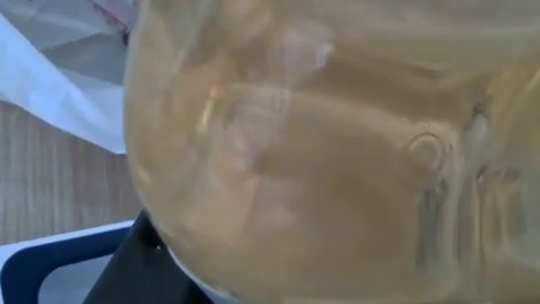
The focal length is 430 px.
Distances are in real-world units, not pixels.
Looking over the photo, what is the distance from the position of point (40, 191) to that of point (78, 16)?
14.2 cm

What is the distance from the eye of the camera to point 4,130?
260 mm

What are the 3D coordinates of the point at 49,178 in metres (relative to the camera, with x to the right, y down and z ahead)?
(-0.132, 0.015, 0.268)

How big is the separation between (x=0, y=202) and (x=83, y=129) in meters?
0.057

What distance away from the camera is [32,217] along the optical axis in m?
0.251

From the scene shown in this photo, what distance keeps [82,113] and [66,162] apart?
0.165 feet

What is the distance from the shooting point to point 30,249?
0.185 metres

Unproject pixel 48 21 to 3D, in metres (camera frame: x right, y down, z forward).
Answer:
(-0.155, -0.092, 0.307)

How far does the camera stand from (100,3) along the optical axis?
0.350m

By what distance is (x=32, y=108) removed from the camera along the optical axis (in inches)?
9.15

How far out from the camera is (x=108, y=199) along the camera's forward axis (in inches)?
11.44

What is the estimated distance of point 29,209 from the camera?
0.826 ft

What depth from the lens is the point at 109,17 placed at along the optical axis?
351 millimetres

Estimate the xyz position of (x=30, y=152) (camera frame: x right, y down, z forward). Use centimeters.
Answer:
(-14.2, 0.0, 26.6)

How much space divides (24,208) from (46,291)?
85mm

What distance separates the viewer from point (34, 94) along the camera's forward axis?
229 mm
